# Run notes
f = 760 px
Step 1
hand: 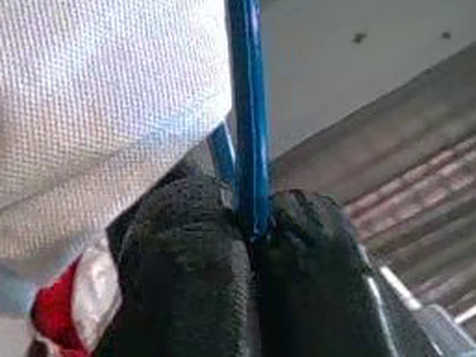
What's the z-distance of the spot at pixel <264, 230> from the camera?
roughly 3.3 inches
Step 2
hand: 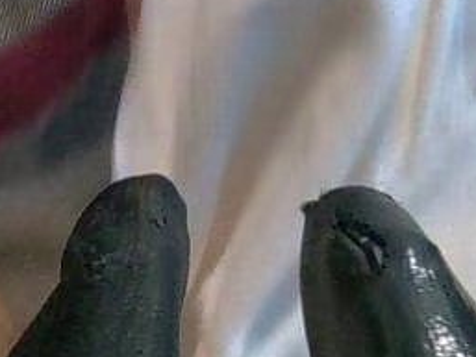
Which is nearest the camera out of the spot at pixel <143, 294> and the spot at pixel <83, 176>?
the spot at pixel <143, 294>
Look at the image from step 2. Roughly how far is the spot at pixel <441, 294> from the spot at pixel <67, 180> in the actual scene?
roughly 3.1 inches
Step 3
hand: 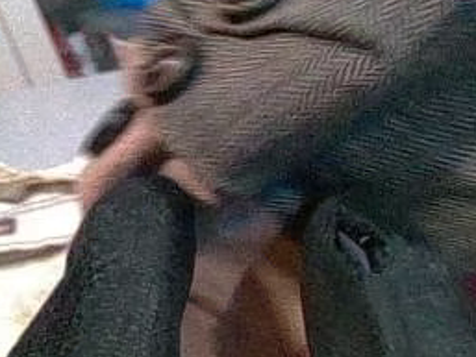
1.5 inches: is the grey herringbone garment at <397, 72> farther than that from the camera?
yes
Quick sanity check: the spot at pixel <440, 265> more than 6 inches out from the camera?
no
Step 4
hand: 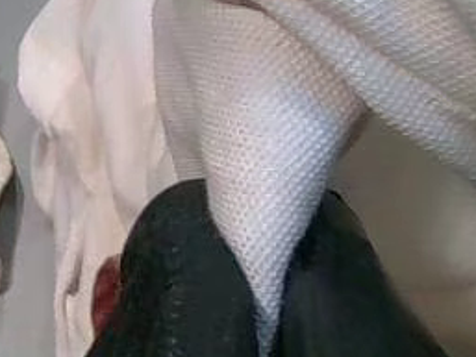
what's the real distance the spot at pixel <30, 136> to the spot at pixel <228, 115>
roughly 14.9 inches
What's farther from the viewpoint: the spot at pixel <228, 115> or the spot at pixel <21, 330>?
the spot at pixel <21, 330>
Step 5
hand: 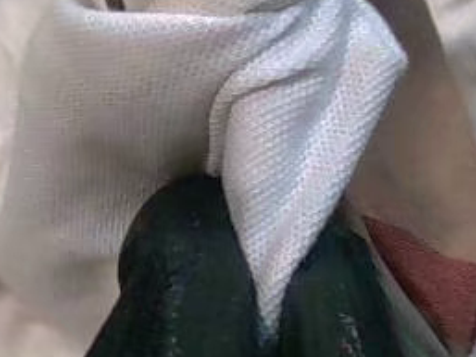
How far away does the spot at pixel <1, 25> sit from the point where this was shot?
roughly 15.4 inches
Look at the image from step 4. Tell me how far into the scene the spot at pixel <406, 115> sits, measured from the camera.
roughly 2.7 inches
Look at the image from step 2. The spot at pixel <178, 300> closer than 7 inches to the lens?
yes
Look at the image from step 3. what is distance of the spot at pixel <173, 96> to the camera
roughly 3.7 inches
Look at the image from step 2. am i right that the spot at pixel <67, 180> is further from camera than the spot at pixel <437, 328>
yes
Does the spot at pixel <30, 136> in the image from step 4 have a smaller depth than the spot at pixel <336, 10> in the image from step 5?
no
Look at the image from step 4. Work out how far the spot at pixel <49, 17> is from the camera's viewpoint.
roughly 14.4 inches
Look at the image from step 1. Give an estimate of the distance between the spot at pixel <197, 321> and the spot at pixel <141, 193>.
roughly 1.6 inches
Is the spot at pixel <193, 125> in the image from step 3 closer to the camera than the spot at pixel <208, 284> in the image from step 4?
no
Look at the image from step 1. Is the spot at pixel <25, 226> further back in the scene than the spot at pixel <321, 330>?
yes
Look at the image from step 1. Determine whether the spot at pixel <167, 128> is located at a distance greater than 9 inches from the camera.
no
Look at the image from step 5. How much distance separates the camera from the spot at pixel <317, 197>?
roughly 2.8 inches
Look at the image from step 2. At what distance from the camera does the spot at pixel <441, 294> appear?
roughly 2.9 inches
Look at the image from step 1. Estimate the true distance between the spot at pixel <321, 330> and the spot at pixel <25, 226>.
roughly 1.8 inches
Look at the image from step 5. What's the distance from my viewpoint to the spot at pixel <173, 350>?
roughly 2.4 inches
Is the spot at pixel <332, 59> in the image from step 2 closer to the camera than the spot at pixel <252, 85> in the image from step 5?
no
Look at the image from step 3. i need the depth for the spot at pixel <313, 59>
roughly 3.2 inches
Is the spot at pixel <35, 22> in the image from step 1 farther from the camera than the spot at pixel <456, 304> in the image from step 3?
yes
